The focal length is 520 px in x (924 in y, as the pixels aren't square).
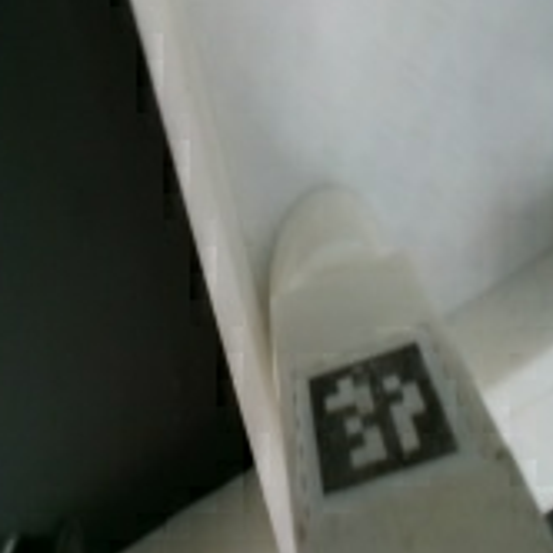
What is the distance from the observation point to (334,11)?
13.6cm

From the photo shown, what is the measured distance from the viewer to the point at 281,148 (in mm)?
142

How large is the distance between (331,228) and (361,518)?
0.061 meters

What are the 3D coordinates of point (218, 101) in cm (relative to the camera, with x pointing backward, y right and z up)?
(-13.9, -1.5, 2.6)

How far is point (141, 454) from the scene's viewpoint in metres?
0.161

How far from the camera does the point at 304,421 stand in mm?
90

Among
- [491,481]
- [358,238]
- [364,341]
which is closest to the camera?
[491,481]

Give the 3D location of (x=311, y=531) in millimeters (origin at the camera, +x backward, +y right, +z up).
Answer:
(-75, 5, -21)

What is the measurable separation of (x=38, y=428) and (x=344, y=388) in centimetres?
10.6

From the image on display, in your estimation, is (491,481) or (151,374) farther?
(151,374)

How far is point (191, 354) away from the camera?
15.5 cm

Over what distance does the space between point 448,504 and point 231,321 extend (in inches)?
2.45

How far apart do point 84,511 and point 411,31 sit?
0.410 ft

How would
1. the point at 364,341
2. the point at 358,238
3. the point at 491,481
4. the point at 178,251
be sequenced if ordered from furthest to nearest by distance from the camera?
the point at 178,251, the point at 358,238, the point at 364,341, the point at 491,481

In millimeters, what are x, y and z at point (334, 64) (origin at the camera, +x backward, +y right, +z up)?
(-139, 15, 31)

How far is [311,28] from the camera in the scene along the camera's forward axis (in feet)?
0.447

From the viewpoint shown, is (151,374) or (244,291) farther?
(151,374)

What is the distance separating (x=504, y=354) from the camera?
0.444 feet

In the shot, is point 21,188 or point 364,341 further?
point 21,188

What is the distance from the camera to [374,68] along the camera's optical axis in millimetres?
139

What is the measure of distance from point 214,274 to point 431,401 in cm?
5.4

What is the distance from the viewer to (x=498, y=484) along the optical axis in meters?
0.073
